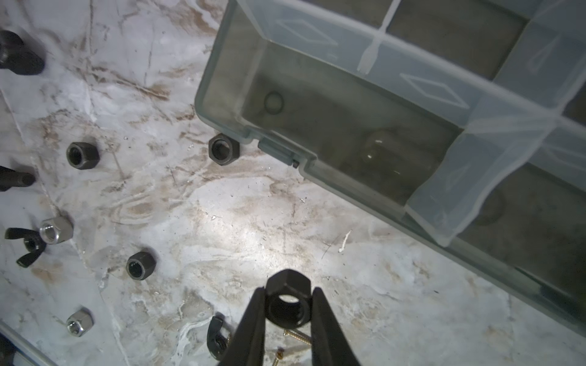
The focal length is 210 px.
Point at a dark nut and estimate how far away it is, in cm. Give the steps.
Location: (82, 151)
Opposite edges: (83, 142), (83, 169)
Size in the image = 169 - 142 = 27 px
Real size ~ 2.2 cm
Depth = focal length * real size / size in the image = 210 * 2.2 / 27 = 17.1 cm
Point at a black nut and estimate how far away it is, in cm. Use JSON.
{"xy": [287, 311], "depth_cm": 9.3}
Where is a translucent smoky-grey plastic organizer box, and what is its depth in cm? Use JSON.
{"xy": [444, 163], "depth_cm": 12.9}
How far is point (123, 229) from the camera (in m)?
0.20
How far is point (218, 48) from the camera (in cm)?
11.1
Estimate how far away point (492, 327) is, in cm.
14.8
